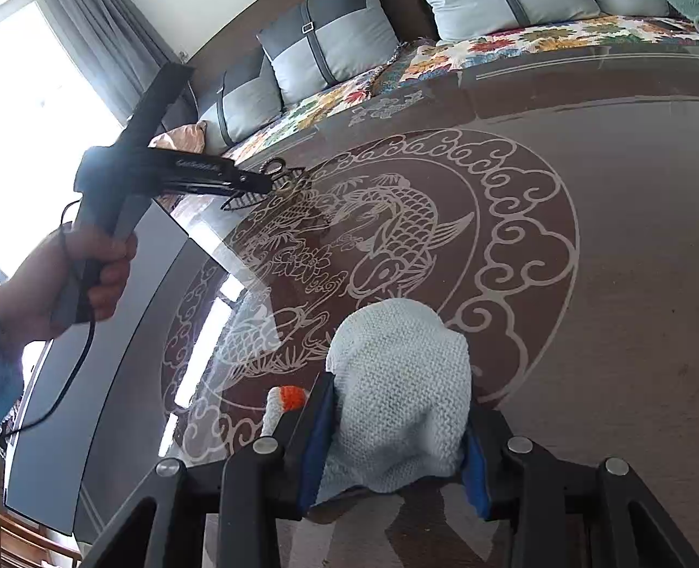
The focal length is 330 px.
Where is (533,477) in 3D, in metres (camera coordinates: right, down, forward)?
(0.039, 0.043, 0.056)

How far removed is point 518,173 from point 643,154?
9.1cm

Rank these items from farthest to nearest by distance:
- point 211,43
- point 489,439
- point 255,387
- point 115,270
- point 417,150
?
point 211,43 → point 417,150 → point 115,270 → point 255,387 → point 489,439

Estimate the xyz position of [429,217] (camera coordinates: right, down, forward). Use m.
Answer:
(0.050, -0.042, 0.204)

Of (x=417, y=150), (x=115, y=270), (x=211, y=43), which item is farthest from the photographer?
(x=211, y=43)

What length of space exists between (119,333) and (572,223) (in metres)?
0.494

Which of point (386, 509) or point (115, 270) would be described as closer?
point (386, 509)

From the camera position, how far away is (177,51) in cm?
143.9

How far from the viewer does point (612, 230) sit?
0.125 m

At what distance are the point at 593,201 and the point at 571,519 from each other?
0.155 meters

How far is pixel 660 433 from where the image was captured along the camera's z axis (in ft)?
0.218

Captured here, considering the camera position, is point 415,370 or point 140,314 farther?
point 140,314

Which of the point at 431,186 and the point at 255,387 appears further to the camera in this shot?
the point at 431,186

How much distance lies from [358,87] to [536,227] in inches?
36.80

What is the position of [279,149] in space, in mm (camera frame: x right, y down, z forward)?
(-126, -233, 542)

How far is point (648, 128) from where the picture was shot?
147mm

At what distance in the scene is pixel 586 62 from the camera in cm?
25.1

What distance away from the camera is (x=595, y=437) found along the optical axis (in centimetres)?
8.2

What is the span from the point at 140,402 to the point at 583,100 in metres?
0.497

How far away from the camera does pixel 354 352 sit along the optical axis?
0.110m

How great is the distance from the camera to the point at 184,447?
0.192 m

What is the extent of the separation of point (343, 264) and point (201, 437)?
15.1cm

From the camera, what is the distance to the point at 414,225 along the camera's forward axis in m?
0.206
